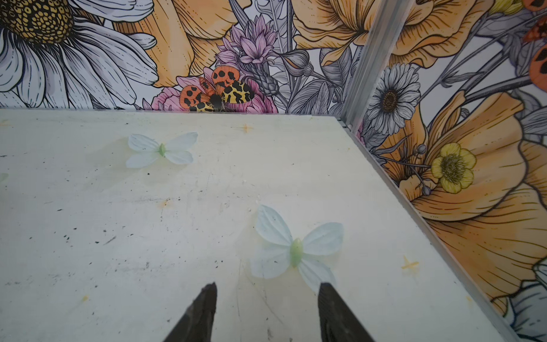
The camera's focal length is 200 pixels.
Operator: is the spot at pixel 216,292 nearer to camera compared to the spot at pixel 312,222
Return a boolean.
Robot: True
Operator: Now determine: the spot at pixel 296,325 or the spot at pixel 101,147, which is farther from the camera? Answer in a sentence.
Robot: The spot at pixel 101,147 sits farther back.
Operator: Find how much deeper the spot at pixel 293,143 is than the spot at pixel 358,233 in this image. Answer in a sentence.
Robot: The gap is 11 cm.
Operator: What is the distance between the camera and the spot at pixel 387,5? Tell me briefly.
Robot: 38 cm from the camera.
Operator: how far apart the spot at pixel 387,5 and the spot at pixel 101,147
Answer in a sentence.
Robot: That's roughly 54 cm.
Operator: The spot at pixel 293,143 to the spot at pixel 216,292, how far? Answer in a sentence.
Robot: The distance is about 25 cm.
